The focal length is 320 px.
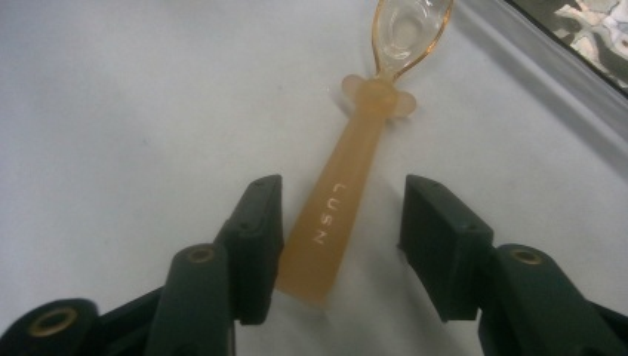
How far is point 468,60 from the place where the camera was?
0.420ft

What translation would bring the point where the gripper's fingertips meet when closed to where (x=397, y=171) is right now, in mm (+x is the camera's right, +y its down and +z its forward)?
(22, -9, 4)

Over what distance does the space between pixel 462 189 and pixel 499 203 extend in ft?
0.043

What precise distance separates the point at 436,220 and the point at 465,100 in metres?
0.070

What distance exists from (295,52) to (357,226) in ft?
0.247

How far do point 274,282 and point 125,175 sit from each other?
78mm

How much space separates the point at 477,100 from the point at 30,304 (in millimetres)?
176

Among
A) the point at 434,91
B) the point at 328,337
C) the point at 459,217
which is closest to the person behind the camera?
the point at 459,217

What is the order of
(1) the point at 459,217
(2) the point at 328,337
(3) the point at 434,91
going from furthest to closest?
1. (3) the point at 434,91
2. (2) the point at 328,337
3. (1) the point at 459,217

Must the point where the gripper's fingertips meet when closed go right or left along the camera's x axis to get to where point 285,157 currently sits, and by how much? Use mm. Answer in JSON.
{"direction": "left", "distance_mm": 19}

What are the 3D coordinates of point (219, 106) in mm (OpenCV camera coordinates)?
(-37, -28, 127)

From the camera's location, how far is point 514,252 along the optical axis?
2.58 inches

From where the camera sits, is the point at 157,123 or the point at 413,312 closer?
the point at 413,312

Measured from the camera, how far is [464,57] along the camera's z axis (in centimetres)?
12.8

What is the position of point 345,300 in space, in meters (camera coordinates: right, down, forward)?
(0.011, 0.040, 0.105)

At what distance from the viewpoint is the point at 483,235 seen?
6.6cm

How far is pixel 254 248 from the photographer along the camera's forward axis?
6.7 centimetres

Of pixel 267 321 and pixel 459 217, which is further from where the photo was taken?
pixel 267 321

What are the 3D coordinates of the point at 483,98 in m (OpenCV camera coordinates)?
(0.065, -0.030, 0.123)

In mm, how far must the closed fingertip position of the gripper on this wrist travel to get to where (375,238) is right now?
19

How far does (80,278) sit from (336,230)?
0.298ft

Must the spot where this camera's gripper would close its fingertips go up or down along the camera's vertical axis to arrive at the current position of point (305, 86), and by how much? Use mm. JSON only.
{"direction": "up", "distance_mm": 43}

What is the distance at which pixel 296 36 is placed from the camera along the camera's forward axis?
0.443 feet

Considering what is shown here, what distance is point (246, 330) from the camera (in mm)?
104

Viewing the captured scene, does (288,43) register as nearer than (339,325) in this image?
No

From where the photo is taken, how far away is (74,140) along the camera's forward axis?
4.97 inches

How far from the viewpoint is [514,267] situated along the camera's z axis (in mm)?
61
